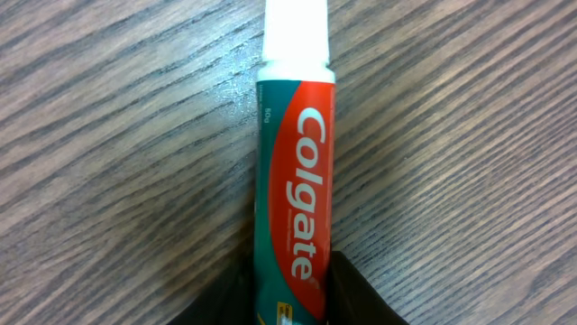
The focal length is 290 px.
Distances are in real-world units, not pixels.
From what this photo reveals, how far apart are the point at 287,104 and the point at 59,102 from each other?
0.072 metres

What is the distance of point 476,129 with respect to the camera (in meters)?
0.098

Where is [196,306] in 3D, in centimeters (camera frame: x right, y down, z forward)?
(-1.9, 3.0, 6.0)

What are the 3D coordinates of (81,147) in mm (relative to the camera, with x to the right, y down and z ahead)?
(-65, -4, 92)

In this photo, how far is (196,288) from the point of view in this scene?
99 millimetres

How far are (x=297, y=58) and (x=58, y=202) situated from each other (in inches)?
3.45

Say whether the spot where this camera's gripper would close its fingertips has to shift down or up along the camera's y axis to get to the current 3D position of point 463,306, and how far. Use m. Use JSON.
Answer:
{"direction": "down", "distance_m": 0.018}

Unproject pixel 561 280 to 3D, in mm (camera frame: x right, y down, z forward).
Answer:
(100, 43, 106)

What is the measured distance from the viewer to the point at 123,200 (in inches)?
3.71

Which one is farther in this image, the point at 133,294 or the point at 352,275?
the point at 133,294

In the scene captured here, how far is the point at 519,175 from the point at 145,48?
0.430 feet

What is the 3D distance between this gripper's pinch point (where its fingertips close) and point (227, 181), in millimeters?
34

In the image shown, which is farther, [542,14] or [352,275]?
[542,14]

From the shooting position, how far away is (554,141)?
0.100 metres

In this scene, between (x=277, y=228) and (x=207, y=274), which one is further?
(x=207, y=274)

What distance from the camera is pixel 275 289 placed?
77mm

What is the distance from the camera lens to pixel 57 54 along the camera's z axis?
8.8 cm

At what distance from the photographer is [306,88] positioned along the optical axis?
0.074 meters

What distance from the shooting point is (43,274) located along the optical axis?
9.5 centimetres

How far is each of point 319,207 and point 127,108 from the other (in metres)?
0.066

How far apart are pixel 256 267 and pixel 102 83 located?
7.3cm

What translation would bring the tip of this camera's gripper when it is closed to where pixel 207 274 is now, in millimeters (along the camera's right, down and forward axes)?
(-26, 4, 4)

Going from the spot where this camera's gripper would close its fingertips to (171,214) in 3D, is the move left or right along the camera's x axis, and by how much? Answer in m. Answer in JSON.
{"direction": "left", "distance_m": 0.037}

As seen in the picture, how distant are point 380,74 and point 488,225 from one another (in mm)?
65

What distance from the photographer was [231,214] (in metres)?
0.097
